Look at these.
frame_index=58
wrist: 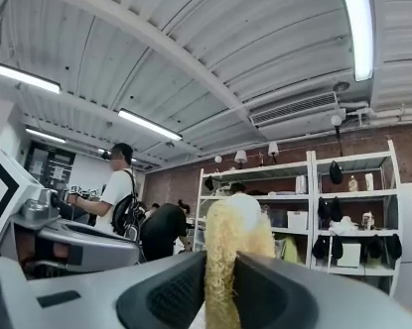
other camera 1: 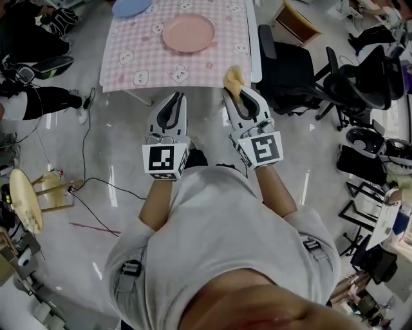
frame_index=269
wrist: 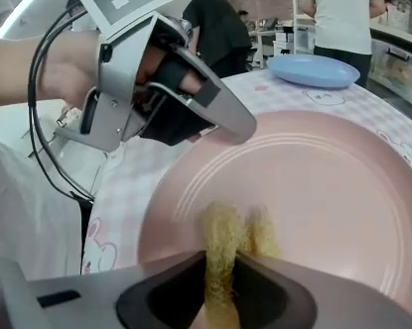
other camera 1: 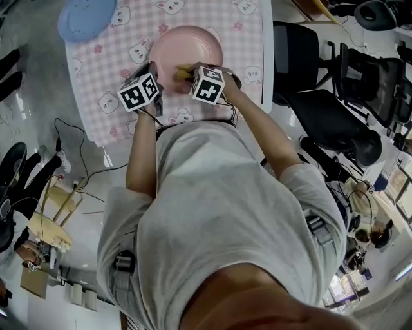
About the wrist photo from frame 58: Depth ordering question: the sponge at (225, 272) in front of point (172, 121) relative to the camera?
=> Yes.
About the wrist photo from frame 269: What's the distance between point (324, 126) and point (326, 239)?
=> Close to 0.4 feet.
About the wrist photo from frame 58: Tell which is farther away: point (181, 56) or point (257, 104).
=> That's point (257, 104).
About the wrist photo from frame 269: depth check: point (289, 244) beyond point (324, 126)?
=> No.
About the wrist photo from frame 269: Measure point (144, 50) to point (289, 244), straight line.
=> Around 0.6 feet, point to point.
